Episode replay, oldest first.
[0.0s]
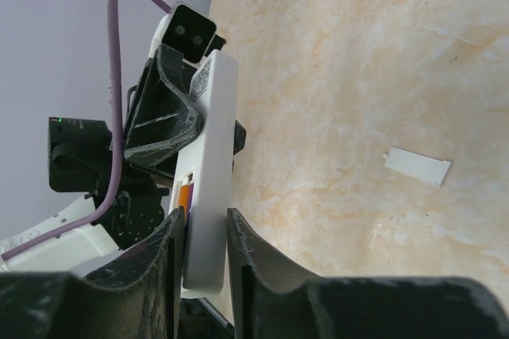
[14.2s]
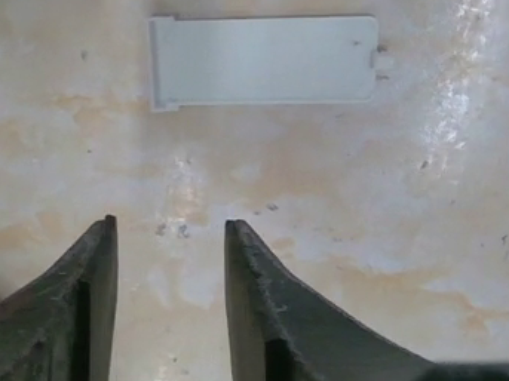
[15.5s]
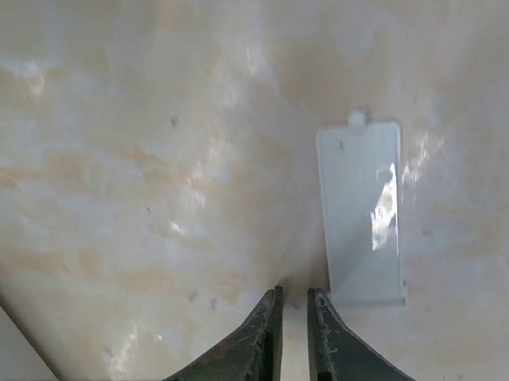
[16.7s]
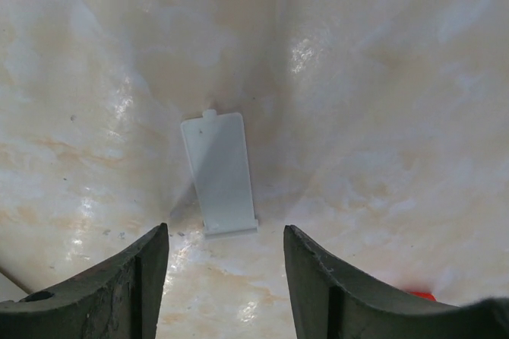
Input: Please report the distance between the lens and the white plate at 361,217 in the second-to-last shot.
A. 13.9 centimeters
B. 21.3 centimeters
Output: A.
